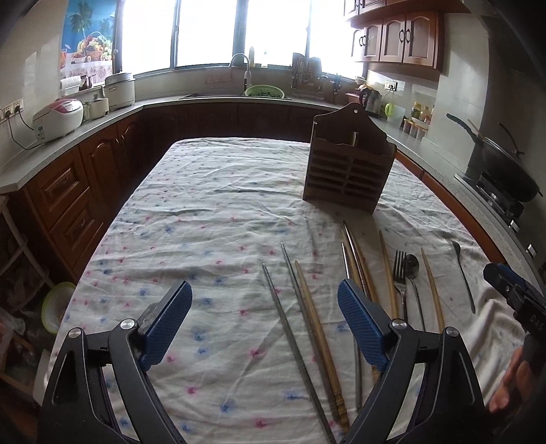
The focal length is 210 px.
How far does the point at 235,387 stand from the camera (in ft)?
0.464

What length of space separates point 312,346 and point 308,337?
11mm

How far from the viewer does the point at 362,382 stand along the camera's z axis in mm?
143

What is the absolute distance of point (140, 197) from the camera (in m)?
0.346

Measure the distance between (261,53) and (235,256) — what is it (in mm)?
1971

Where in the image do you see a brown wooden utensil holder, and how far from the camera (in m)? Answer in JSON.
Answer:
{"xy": [347, 164], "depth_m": 0.317}

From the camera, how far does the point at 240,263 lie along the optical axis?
25.3 centimetres

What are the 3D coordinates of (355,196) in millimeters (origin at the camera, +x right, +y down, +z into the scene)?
(167, -50, 351)

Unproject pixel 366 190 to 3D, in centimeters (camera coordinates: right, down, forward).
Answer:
(18.4, -5.9, 33.9)

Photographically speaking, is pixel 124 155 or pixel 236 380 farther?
pixel 124 155

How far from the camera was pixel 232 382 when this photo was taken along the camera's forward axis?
14.5cm

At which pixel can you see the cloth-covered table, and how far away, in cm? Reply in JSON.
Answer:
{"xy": [212, 212], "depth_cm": 32.5}

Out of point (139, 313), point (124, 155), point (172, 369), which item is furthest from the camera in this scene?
point (124, 155)

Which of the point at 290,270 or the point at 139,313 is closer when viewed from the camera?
the point at 139,313

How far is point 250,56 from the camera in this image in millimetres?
1425

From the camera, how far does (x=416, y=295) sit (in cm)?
21.9

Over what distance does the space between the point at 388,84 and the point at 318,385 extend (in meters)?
2.107

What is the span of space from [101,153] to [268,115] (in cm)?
108.1

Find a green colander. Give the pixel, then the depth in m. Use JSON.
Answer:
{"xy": [264, 91], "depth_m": 1.457}

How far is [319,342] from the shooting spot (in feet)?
0.591
